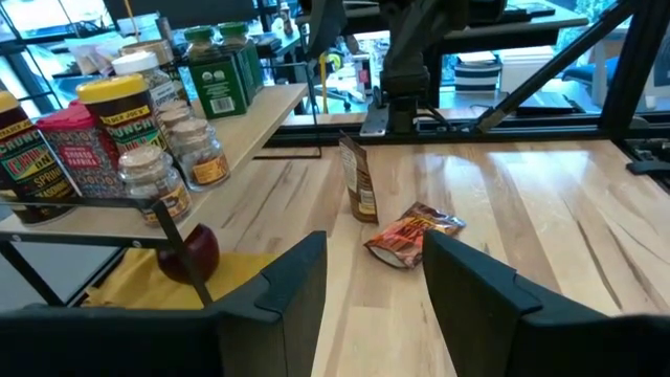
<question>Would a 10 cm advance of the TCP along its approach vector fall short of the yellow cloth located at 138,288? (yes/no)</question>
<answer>Yes.</answer>
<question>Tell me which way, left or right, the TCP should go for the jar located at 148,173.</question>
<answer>Relative to the end effector, the jar located at 148,173 falls on the left.</answer>
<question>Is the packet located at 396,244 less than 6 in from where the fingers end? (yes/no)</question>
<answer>No.</answer>
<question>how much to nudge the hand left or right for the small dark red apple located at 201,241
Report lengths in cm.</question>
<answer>To line the gripper up with the small dark red apple located at 201,241, it needs to move 16.9 cm to the left.</answer>
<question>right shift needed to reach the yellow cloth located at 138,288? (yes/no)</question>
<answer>No.</answer>
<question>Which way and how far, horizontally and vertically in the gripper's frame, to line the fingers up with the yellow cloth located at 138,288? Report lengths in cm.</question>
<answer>The in-plane displacement from the gripper axis to the yellow cloth located at 138,288 amounts to 25.5 cm to the left and 19.5 cm down.</answer>
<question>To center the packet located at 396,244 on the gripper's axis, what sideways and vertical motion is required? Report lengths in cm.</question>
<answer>The sideways and vertical offset from the gripper's axis to the packet located at 396,244 is 6.0 cm to the right and 14.6 cm down.</answer>
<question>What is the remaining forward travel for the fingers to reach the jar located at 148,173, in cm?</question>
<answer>For the fingertips to be even with the jar located at 148,173, the arm must advance 15.2 cm.</answer>
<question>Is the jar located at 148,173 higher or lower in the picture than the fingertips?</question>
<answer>The jar located at 148,173 is higher in the picture.</answer>
